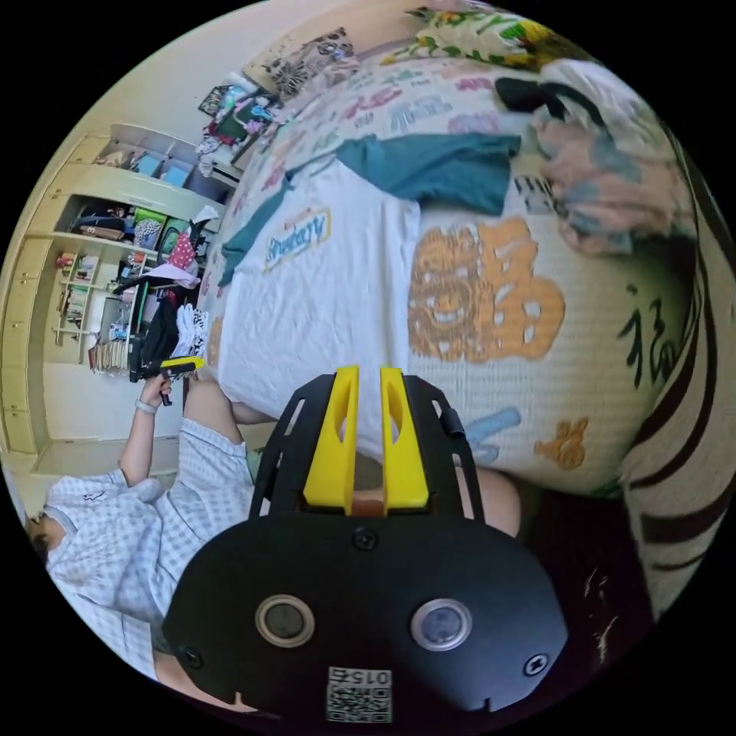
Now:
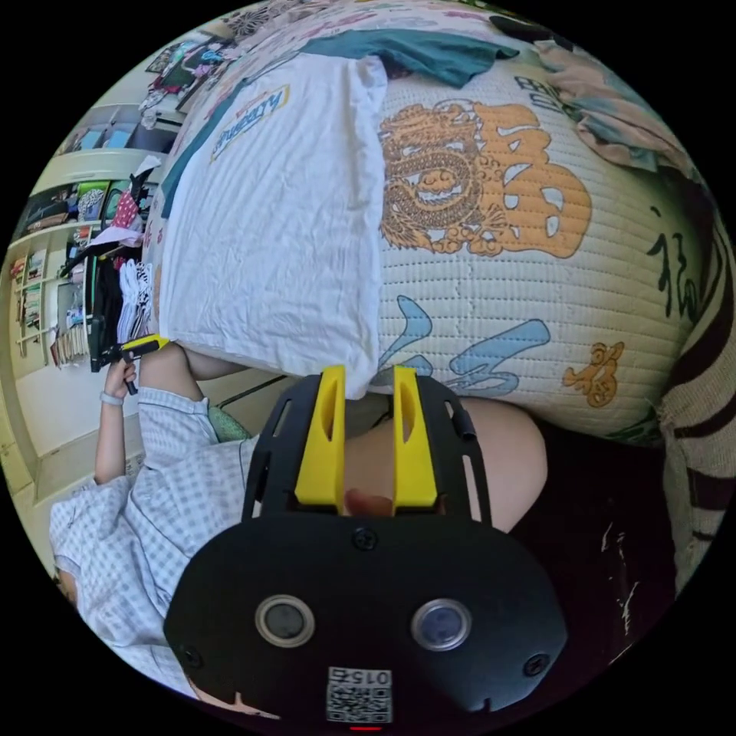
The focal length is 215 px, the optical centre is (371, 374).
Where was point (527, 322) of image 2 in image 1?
[504, 410]
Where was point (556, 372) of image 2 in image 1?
[528, 444]
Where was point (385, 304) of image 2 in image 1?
hidden
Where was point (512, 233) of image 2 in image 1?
[496, 345]
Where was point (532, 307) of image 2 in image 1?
[507, 399]
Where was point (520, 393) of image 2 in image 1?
[500, 461]
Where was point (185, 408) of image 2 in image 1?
[225, 448]
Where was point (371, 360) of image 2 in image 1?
hidden
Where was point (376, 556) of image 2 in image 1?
on the gripper
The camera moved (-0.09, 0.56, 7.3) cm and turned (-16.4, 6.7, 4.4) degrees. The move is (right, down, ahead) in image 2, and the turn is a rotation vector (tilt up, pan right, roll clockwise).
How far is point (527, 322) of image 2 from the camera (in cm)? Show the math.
Same point in image 1: (504, 410)
Lens distortion: too large to triangulate
Depth by eye ~ 11.9 cm
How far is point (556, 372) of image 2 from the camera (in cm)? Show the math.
Same point in image 1: (528, 444)
Lens distortion: too large to triangulate
Depth by eye ~ 11.9 cm
